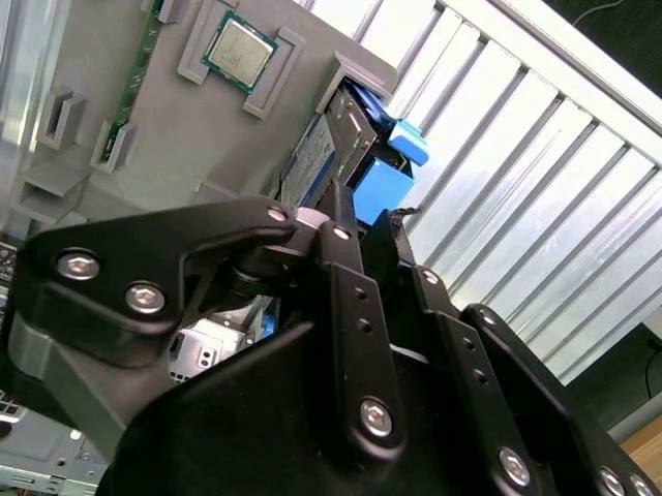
Question: I need the width of the processor chip. Reply in plain English.
Answer: 36 mm or so.

Question: How far does the processor chip lie from the point of view of this shot? Reply in plain English.
Answer: I'd estimate 263 mm.

